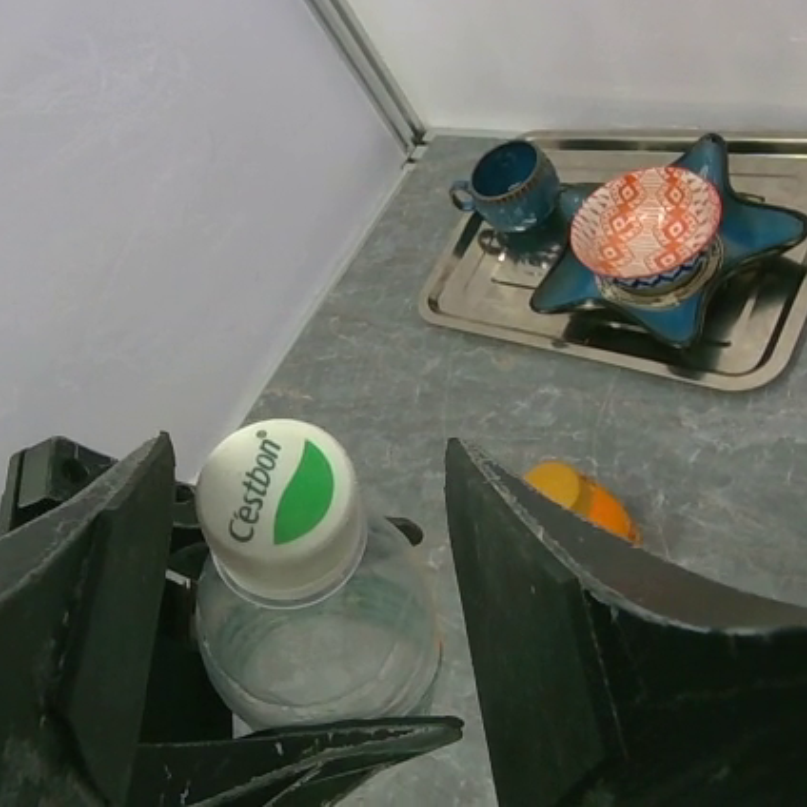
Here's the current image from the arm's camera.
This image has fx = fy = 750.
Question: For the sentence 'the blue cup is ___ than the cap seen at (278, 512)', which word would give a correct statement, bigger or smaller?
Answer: bigger

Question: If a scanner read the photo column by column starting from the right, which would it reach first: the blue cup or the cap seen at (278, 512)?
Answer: the blue cup

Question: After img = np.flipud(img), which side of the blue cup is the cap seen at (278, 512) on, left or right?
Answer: left

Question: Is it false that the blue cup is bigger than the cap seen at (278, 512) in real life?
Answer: no

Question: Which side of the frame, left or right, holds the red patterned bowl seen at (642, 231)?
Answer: right

